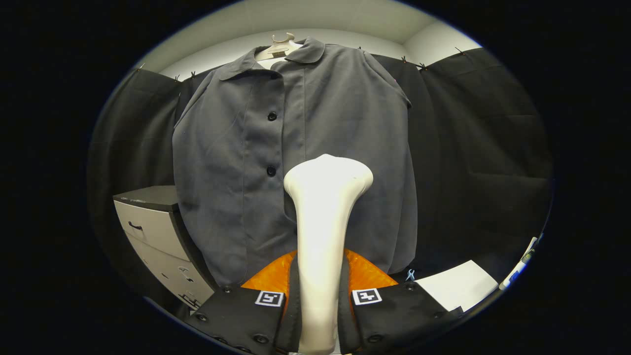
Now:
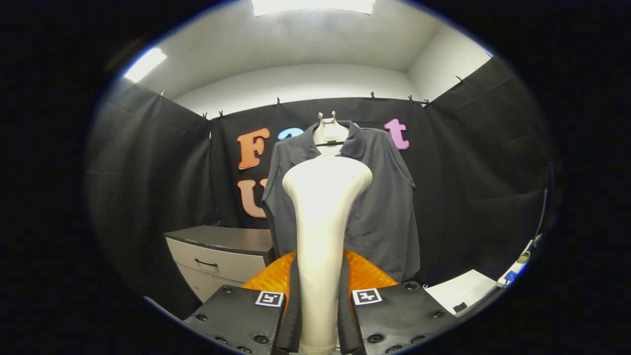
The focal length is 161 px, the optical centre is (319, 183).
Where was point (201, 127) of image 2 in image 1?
[170, 89]
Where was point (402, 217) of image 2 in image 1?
[389, 151]
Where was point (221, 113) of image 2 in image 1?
[193, 73]
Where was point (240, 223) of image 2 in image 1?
hidden
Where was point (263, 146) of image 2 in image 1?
hidden
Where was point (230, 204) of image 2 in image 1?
hidden
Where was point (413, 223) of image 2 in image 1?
[410, 170]
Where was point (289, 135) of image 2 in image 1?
hidden
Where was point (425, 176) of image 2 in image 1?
[417, 138]
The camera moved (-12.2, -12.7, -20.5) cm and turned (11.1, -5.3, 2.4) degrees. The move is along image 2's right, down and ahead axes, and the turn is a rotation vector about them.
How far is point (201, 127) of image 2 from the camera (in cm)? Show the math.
Same point in image 1: (170, 89)
Lens distortion: too large to triangulate
Depth: about 106.9 cm
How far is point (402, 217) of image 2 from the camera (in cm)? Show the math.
Same point in image 1: (389, 151)
Lens distortion: too large to triangulate
Depth: about 41.0 cm
